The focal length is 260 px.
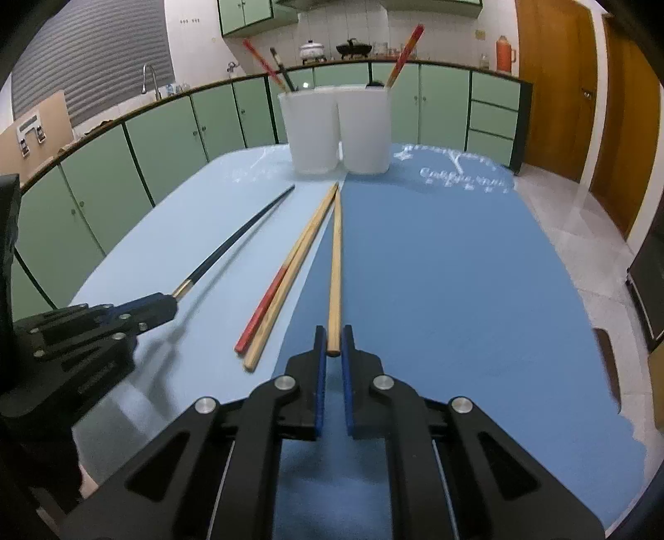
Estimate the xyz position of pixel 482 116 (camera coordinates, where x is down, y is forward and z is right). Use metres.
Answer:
(-1.091, 1.318, 1.056)

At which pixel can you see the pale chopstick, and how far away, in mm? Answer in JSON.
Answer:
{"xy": [335, 266], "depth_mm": 184}

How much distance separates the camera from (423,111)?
1.50 metres

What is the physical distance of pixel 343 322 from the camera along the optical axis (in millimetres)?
164

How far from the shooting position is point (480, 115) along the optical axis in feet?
4.34

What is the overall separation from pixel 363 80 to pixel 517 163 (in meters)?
1.31

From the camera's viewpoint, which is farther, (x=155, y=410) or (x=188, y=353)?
(x=188, y=353)

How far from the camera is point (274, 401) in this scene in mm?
68

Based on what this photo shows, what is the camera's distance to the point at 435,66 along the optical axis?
47.50 inches

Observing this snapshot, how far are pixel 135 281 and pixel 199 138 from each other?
5.152 feet

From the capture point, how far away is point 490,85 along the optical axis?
1126 mm

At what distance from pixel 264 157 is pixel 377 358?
0.44 metres

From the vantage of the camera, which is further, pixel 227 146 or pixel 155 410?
pixel 227 146

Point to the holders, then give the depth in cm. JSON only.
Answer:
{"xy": [365, 130], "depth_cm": 28.8}

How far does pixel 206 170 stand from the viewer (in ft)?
1.43

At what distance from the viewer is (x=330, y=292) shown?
166mm

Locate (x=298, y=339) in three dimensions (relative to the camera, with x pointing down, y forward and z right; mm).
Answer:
(43, 158, -22)

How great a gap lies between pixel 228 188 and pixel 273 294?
0.25m

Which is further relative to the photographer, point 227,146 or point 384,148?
point 227,146
